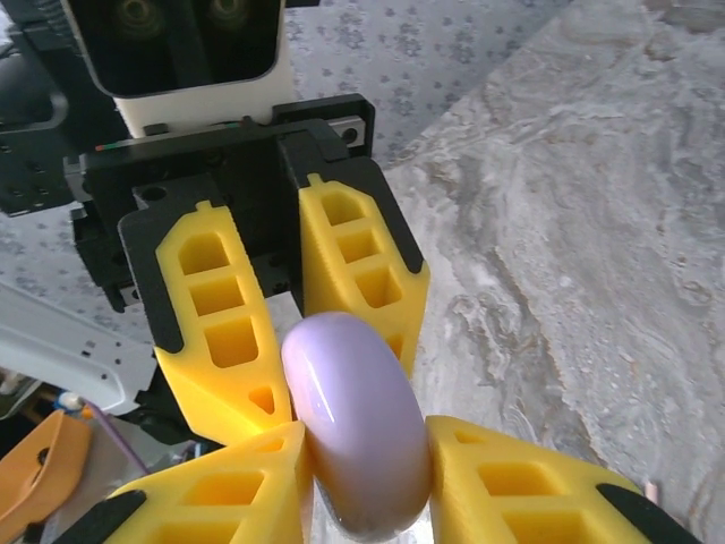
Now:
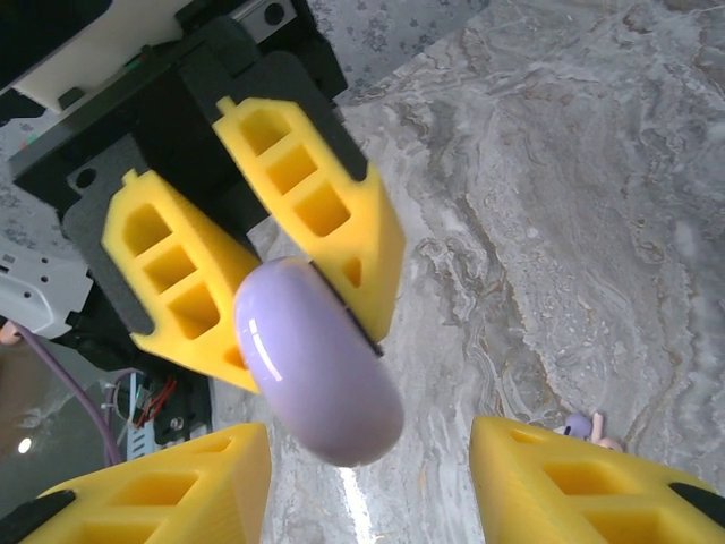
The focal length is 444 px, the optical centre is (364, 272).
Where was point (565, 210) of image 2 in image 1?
[598, 254]
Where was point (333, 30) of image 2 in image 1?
hidden
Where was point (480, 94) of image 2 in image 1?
[504, 144]
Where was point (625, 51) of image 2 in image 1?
[649, 82]
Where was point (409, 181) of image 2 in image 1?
[440, 239]
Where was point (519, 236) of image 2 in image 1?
[551, 286]
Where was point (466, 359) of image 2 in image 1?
[503, 422]
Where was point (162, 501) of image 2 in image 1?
on the gripper
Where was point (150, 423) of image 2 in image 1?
hidden
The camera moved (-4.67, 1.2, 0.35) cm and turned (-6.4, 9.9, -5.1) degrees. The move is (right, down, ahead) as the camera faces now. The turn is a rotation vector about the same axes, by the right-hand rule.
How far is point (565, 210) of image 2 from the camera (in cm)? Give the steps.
Match in image 1: (598, 254)
Lens distortion: small
Without the rotation = (598, 254) rotated by (6.4, -9.9, 5.1) degrees = (512, 223)
Parallax in x = 512 - 565 = -53 px
Pixels from centre = 512 - 364 = 148 px
Depth = (focal length × move right - pixels from centre × move ahead) / parallax = (444 × (-4.67) - 148 × 0.35) / (-53) = (-2073.48 - 51.8) / (-53) = -2125.28 / (-53) = 40.1 cm
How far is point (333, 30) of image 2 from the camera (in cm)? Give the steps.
Match in image 1: hidden, so can't triangulate
Depth ≈ 62.2 cm
